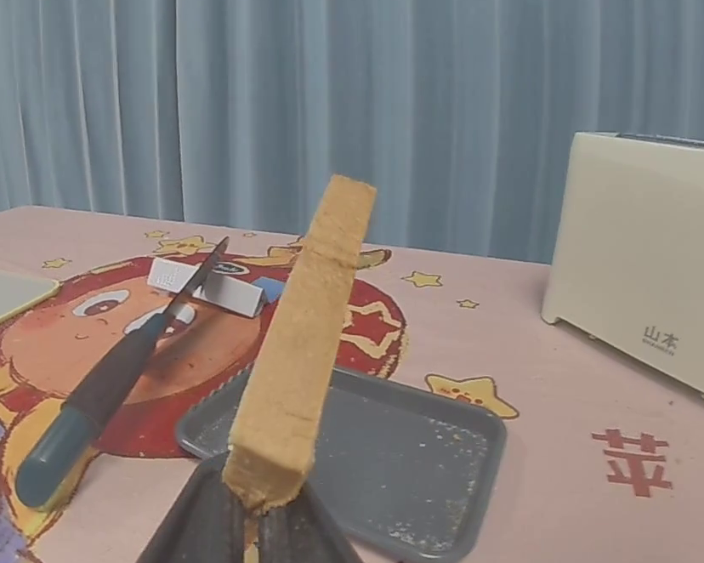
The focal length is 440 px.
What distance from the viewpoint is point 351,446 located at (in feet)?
0.756

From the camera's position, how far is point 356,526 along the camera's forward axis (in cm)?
18.0

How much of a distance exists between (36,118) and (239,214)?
38.56 inches

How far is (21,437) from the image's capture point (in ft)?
0.666

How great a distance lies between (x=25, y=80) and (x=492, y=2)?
1623 mm

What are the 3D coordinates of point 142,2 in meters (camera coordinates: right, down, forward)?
(-0.579, -0.813, 1.026)

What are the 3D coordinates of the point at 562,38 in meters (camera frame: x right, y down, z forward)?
(0.455, -0.482, 0.815)

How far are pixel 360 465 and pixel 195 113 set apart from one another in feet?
3.635

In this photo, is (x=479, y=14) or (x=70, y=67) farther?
(x=70, y=67)

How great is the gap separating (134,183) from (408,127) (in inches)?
34.00

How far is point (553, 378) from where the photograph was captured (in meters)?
0.304

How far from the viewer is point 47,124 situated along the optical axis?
1317 mm

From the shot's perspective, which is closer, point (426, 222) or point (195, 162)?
point (426, 222)

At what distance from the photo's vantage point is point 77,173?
135.3cm

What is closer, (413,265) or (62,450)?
(62,450)

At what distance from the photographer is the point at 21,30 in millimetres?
1208

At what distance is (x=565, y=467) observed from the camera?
22.6 centimetres
